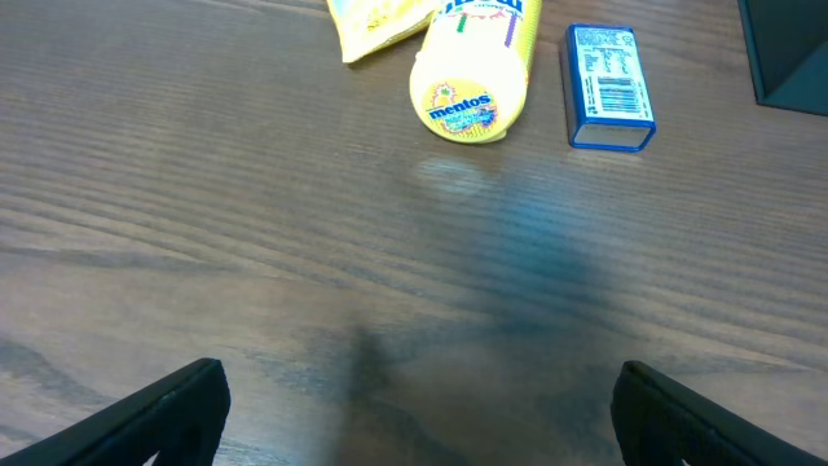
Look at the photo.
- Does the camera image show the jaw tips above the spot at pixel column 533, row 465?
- yes
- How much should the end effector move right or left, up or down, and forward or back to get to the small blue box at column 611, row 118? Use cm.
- right 9.8 cm / up 3.2 cm / forward 14.3 cm
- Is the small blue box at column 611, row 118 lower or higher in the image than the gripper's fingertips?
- higher
